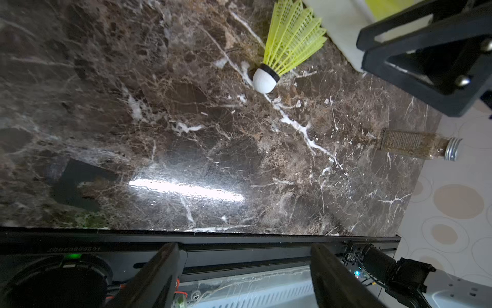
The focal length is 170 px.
Measured along the approach axis, the fingertips are short of the shuttlecock by fifteen centimetres.
For alignment with the shuttlecock, the direction of travel is right.
To point straight at the shuttlecock, the robot's hand shifts in its camera picture up.
